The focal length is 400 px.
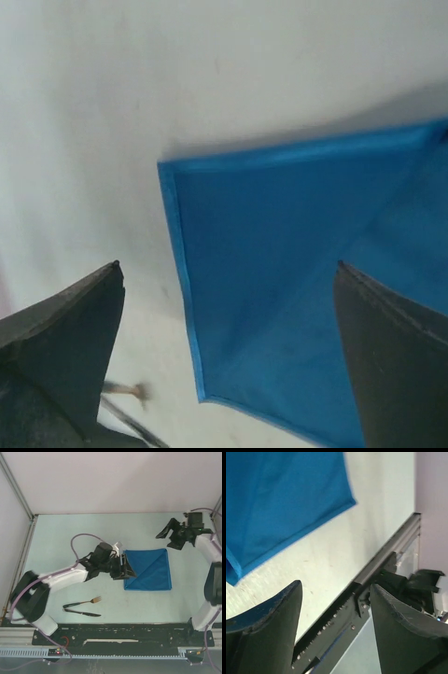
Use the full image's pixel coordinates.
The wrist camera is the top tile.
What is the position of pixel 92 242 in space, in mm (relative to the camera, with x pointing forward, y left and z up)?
(478, 156, -23)

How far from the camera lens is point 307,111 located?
26.1 cm

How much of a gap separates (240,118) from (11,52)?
1.124 ft

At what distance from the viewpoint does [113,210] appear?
1.415 ft

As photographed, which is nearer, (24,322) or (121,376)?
(24,322)

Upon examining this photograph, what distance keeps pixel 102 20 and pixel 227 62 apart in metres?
0.147

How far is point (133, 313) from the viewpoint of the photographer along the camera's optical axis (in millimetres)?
464

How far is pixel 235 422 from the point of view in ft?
1.315

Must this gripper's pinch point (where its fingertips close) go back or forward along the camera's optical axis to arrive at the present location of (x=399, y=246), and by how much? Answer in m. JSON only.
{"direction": "forward", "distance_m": 0.093}

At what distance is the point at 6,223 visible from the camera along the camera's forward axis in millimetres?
627

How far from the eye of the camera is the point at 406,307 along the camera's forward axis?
0.324ft

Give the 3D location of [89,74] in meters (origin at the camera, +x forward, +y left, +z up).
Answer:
(0.393, 0.130, 0.145)

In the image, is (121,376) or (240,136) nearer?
(240,136)

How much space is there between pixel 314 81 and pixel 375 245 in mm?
110

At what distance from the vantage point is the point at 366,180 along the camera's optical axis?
0.245 meters

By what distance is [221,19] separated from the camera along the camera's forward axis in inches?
11.14

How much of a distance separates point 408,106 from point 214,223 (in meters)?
0.173

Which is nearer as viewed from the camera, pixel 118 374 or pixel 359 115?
pixel 359 115

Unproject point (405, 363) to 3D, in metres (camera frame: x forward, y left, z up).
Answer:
(0.084, -0.039, -0.030)

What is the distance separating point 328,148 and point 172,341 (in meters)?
0.276

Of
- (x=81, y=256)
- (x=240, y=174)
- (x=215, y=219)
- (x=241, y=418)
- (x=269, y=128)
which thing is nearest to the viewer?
(x=269, y=128)

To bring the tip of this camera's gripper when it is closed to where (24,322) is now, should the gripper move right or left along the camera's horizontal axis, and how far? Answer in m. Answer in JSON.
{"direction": "left", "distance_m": 0.045}

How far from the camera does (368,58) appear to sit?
0.751 feet

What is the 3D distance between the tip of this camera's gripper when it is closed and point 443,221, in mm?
144

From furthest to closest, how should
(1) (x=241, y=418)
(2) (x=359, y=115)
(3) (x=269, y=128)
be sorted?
(1) (x=241, y=418) → (3) (x=269, y=128) → (2) (x=359, y=115)

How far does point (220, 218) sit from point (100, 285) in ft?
0.714

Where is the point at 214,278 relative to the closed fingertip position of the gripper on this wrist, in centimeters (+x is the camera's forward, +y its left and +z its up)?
(20.4, 1.0, -3.1)
